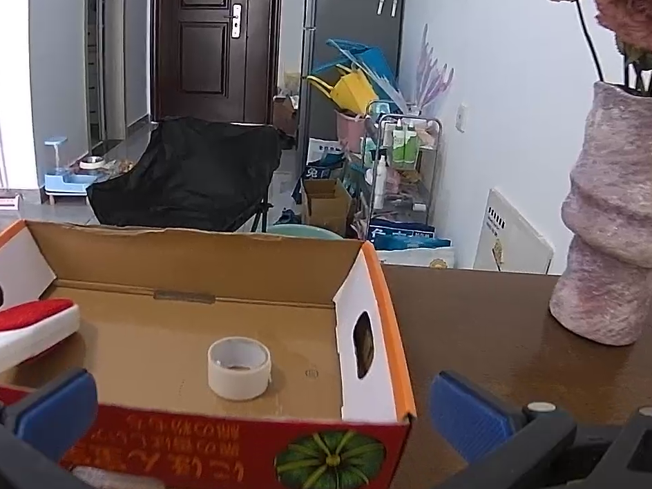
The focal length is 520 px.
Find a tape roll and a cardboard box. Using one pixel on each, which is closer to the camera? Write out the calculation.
Tape roll: pixel (238, 367), depth ≈ 37.9 cm
Cardboard box: pixel (195, 259), depth ≈ 46.0 cm
Compare the depths: 37.9 < 46.0
Closer: tape roll
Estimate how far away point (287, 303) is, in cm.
47.3
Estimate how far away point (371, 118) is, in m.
2.057
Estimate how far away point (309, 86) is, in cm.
283.4
